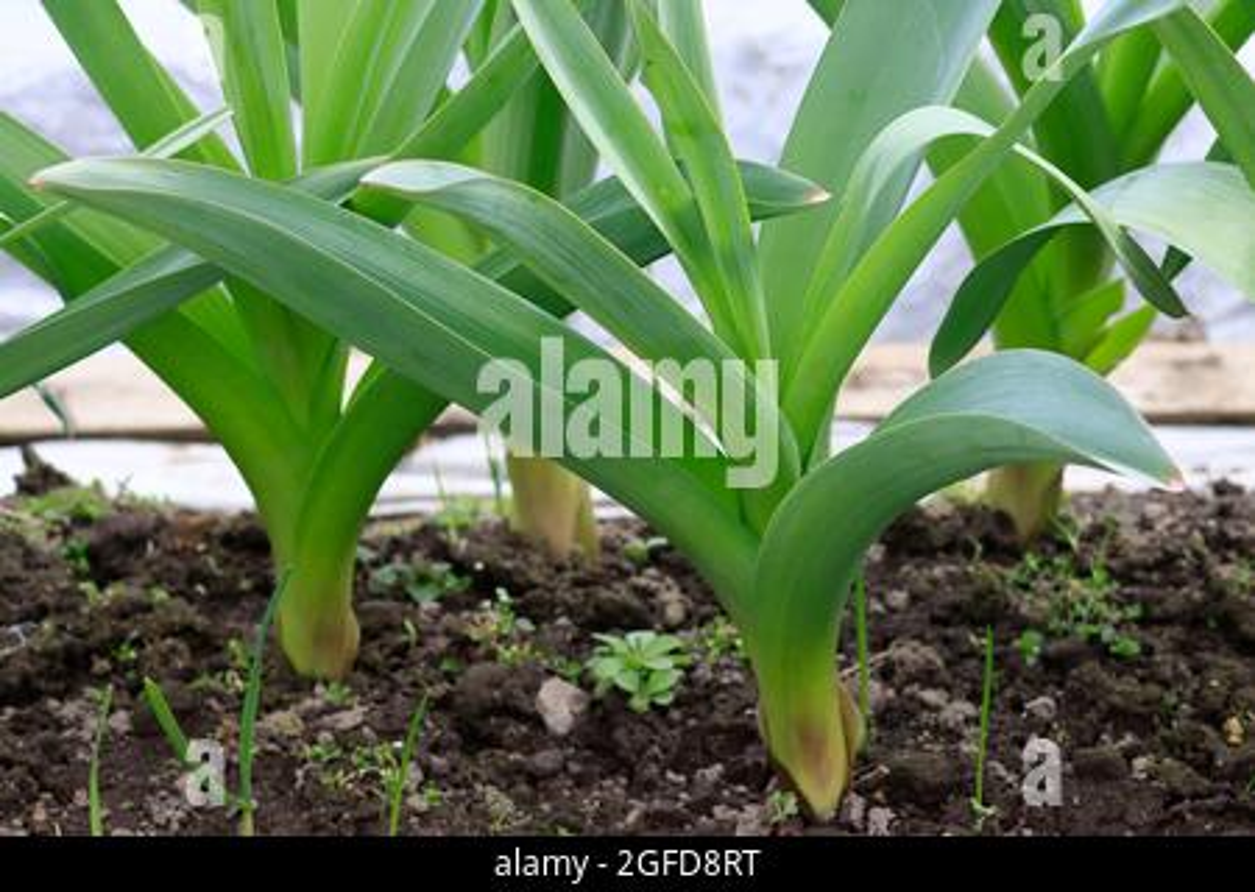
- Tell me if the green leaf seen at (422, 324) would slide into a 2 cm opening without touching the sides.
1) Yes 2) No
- 2) No
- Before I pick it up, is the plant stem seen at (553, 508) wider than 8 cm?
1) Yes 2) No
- 2) No
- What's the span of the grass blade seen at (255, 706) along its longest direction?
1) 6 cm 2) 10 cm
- 2) 10 cm
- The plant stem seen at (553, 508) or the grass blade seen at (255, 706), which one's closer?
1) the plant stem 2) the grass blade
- 2) the grass blade
